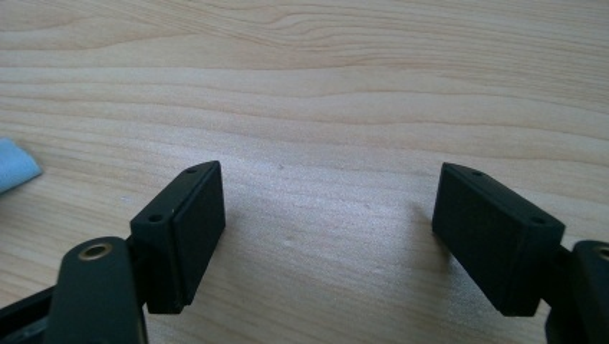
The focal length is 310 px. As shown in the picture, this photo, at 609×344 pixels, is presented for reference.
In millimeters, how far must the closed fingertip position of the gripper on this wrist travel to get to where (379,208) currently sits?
19

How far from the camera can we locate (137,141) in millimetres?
119

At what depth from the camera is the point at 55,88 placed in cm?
13.1

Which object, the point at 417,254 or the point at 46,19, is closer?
the point at 417,254

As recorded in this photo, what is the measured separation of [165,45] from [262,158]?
78mm

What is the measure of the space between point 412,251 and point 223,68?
0.351 ft

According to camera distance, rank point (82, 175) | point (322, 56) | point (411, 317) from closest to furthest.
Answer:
point (411, 317) < point (82, 175) < point (322, 56)

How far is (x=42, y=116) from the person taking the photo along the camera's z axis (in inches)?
4.87

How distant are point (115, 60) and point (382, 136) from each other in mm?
122

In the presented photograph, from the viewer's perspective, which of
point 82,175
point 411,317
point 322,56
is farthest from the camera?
point 322,56

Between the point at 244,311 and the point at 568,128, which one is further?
the point at 568,128

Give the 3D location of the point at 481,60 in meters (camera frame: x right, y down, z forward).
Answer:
(0.081, -0.050, 0.141)

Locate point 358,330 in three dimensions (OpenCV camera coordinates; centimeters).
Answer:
(1.5, 4.5, 8.8)

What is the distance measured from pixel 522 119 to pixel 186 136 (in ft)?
0.438

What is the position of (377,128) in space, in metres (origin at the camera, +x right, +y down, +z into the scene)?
(0.029, -0.017, 0.122)

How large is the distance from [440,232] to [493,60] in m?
0.092

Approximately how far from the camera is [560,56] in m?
0.142

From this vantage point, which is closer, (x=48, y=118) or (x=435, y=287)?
(x=435, y=287)

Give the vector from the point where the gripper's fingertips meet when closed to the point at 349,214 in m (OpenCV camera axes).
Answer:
(0.007, 0.008, -0.007)

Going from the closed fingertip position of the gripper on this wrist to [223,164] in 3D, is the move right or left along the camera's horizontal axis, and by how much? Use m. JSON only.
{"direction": "left", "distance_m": 0.038}

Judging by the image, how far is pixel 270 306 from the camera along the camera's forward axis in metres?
0.091

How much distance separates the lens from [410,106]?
127mm

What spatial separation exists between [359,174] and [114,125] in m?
0.097

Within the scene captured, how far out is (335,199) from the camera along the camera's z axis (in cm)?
10.8

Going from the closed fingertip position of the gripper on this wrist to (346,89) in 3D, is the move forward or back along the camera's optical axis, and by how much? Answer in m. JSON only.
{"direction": "forward", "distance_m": 0.019}

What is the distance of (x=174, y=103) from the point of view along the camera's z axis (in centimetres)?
12.7

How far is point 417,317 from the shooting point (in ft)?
0.296
